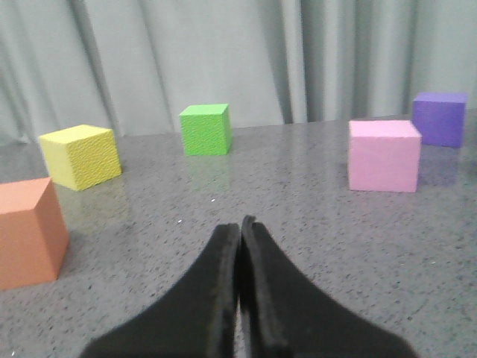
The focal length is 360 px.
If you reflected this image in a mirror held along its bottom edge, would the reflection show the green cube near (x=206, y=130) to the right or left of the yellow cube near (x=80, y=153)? right
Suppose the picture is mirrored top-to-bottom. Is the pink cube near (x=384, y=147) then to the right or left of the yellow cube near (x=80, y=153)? right
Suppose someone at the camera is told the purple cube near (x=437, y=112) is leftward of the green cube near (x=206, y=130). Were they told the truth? no
